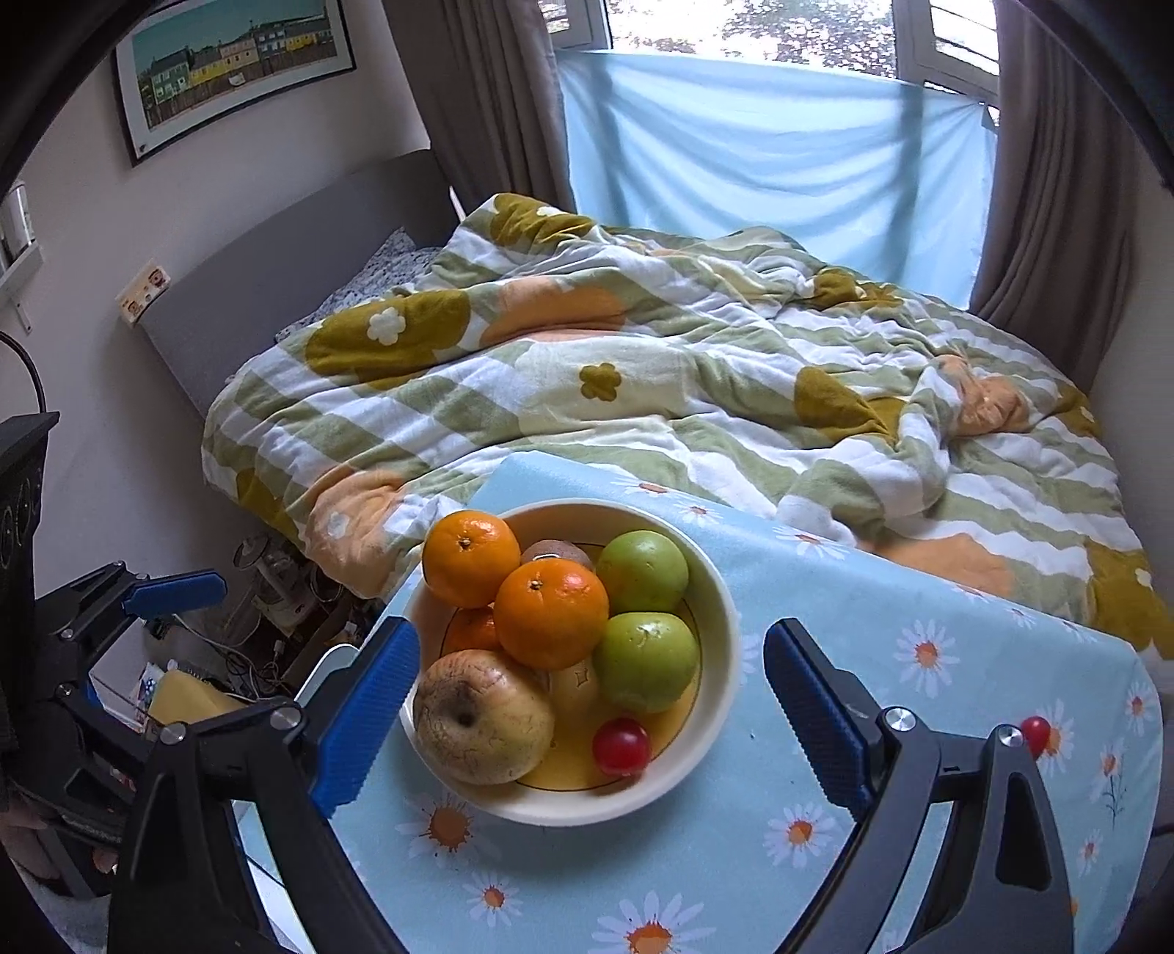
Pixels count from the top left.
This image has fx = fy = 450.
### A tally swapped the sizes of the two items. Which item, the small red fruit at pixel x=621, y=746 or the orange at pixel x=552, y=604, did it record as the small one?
The orange

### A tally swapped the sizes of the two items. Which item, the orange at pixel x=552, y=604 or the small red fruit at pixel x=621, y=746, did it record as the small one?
The orange

